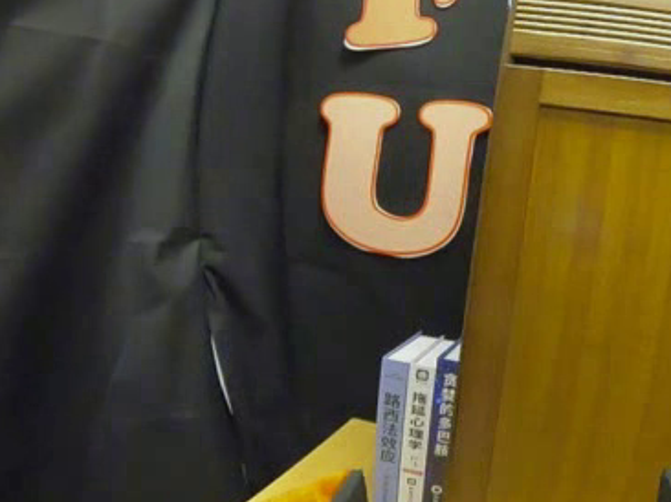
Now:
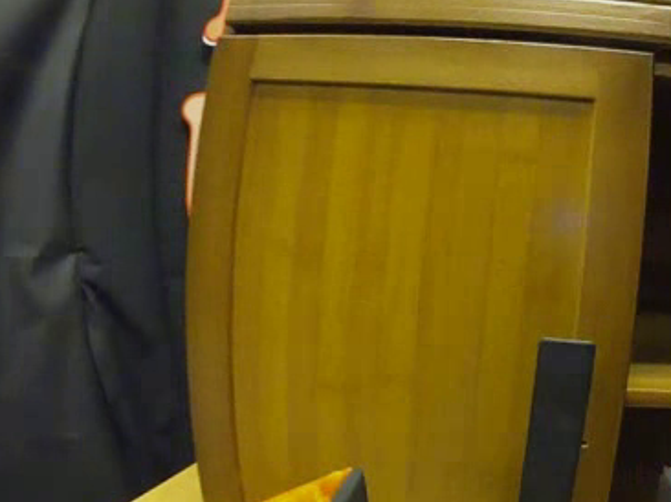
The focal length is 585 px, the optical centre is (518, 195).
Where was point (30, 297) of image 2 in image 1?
[154, 282]
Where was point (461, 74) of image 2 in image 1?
out of view
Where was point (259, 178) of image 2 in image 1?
[547, 182]
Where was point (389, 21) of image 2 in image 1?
[650, 68]
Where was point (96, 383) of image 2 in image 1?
[210, 365]
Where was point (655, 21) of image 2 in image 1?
out of view
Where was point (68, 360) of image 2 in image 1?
[185, 341]
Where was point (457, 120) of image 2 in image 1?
out of view
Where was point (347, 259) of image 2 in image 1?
[618, 246]
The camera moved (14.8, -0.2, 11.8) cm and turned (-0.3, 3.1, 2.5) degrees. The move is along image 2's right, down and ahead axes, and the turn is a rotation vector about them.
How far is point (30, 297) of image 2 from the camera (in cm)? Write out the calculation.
Same point in image 1: (154, 282)
Lens distortion: too large to triangulate
Depth ≈ 72.6 cm
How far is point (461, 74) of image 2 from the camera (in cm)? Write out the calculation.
Same point in image 1: out of view, so can't triangulate
Depth ≈ 31.6 cm
